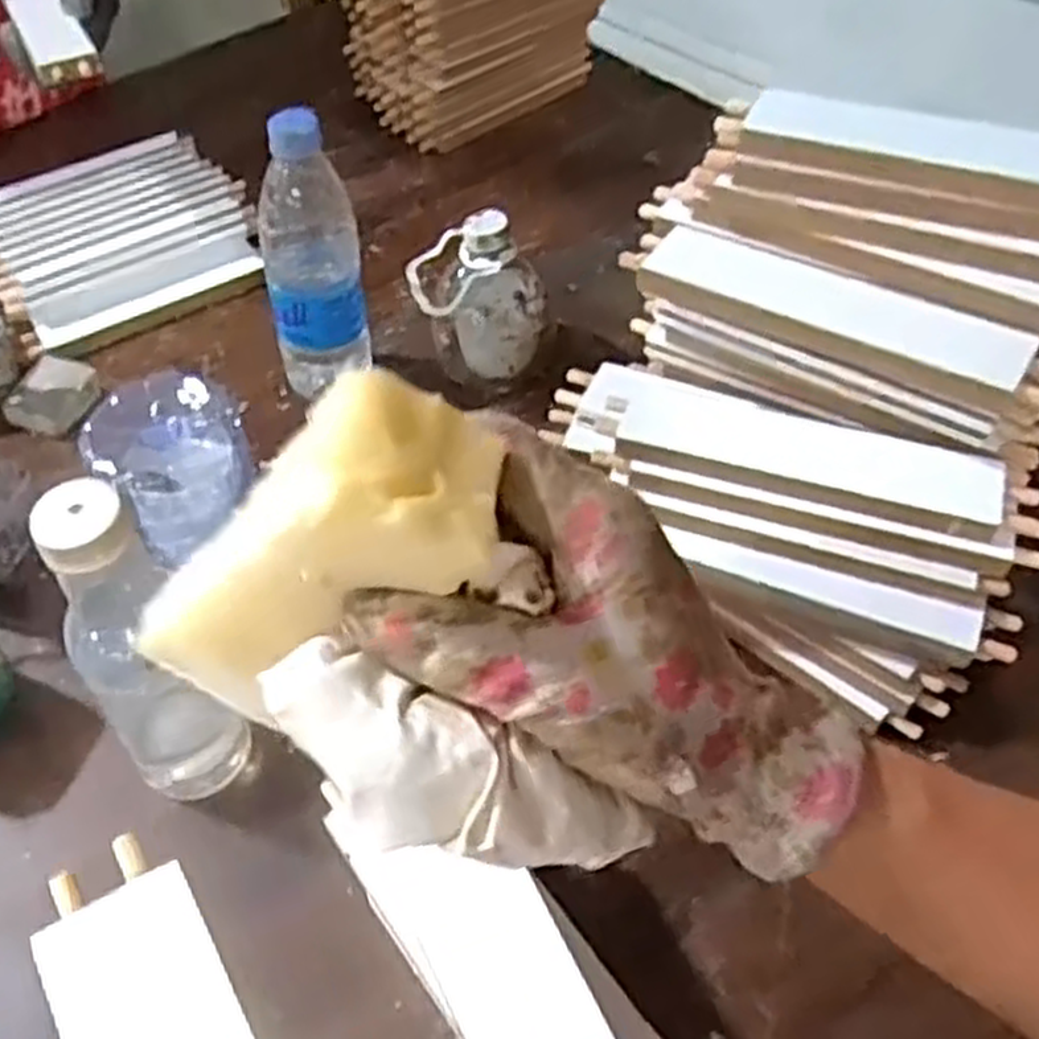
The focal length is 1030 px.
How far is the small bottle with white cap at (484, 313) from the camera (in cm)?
74.4
